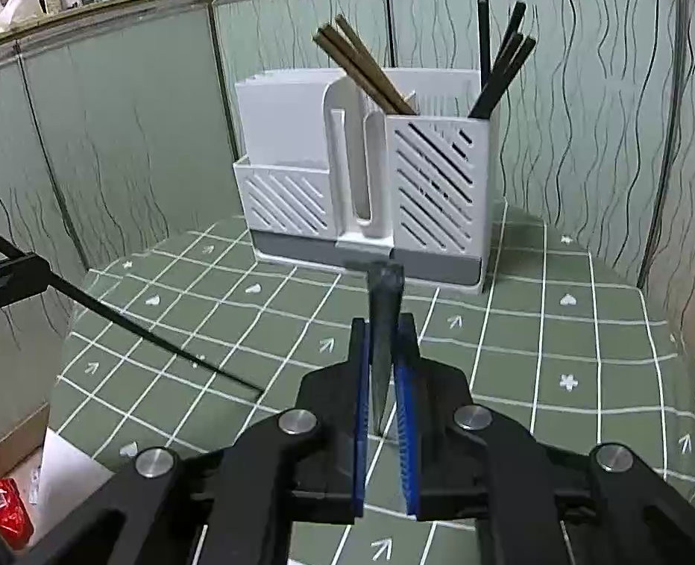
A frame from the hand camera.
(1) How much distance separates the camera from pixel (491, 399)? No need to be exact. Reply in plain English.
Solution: About 31 cm.
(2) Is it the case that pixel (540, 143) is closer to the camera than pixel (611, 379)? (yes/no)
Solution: No.
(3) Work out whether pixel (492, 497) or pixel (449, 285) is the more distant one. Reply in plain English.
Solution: I think pixel (449, 285).
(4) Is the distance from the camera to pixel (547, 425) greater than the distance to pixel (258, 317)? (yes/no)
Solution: No.
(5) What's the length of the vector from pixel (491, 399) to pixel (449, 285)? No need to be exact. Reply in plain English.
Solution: ~13 cm
